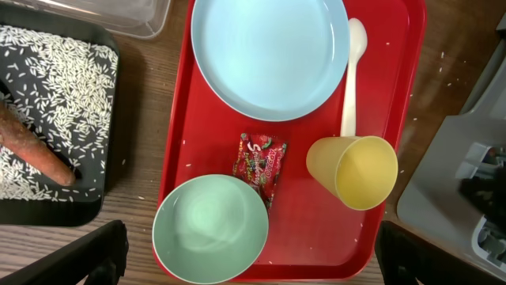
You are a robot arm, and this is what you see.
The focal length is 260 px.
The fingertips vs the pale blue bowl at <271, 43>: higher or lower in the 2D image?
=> Lower.
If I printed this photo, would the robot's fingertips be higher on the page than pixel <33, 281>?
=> Yes.
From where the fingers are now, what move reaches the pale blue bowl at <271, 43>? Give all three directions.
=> Right: 0.8 inches; up: 1.7 inches; forward: 9.9 inches.
